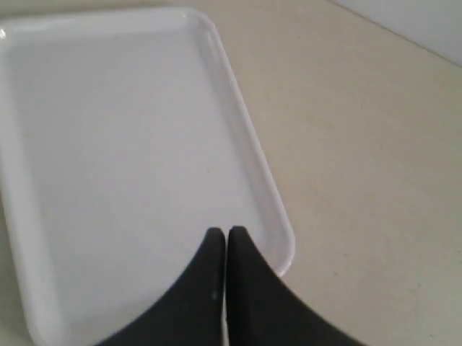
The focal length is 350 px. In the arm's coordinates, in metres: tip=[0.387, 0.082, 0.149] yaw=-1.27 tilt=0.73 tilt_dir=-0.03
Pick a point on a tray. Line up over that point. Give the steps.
Tray: at (131, 151)
Going straight down, the gripper lands at: (163, 265)
Offset right in the picture ≈ -0.032 m
Offset up in the picture ≈ 0.086 m
Picture right, in the arm's axes = (cos(yaw), sin(yaw)) = (cos(-1.27), sin(-1.27)) = (0.296, -0.955)
Picture up, in the arm's axes = (-sin(yaw), cos(yaw)) = (0.955, 0.296)
Move = offset right · picture right + offset up · picture up = -0.032 · (0.296, -0.955) + 0.086 · (0.955, 0.296) = (0.073, 0.056) m
Goal = tip + move = (0.387, 0.082) + (0.073, 0.056) = (0.460, 0.138) m
Length of the move = √(0.073² + 0.056²) = 0.092 m
Already lined up (within 0.02 m)? 0.092 ≥ 0.02, so no
